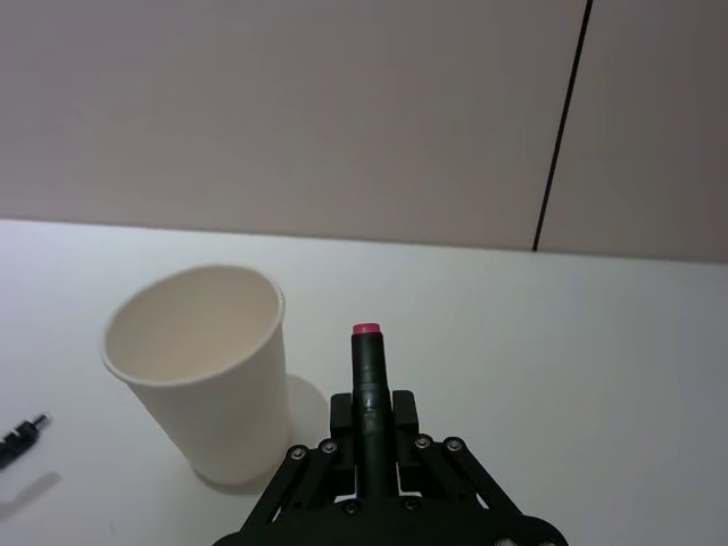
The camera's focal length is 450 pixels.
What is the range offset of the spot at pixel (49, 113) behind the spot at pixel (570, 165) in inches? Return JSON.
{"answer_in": 2.4}
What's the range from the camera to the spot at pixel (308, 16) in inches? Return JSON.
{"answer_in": 13.9}
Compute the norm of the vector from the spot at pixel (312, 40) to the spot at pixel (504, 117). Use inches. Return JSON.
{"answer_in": 6.8}
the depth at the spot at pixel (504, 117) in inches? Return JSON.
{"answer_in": 14.9}
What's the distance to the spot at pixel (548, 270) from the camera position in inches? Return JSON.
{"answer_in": 15.2}
